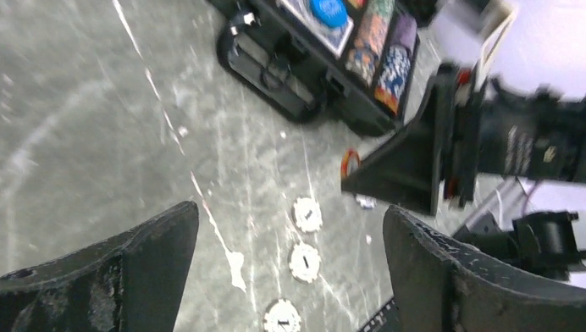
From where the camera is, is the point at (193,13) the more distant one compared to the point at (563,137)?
Yes.
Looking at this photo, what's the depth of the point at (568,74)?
Somewhere near 62.9 cm.
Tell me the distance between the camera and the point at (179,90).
I'd say 34.2 cm.
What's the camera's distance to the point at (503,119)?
About 23.1 cm.
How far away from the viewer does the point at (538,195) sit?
Roughly 73.0 cm from the viewpoint.
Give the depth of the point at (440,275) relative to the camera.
Depth: 8.5 cm.
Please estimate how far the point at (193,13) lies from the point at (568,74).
Close to 64.3 cm.
